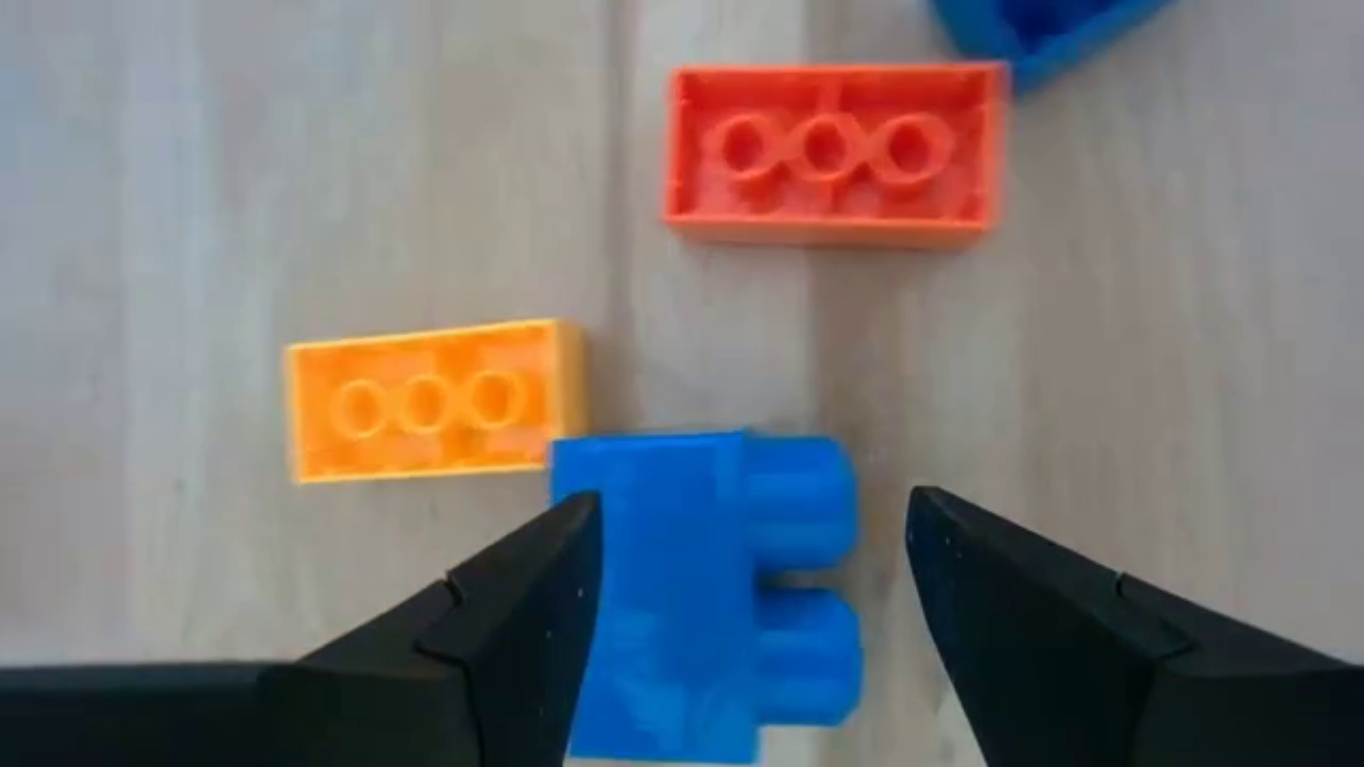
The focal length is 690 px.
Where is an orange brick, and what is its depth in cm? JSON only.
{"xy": [834, 148], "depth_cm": 13.6}
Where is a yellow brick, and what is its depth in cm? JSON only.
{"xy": [433, 399], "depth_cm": 15.4}
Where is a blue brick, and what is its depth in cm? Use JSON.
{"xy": [715, 586], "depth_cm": 13.0}
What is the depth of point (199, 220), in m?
0.19
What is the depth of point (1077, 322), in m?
0.15
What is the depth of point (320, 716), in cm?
4.0
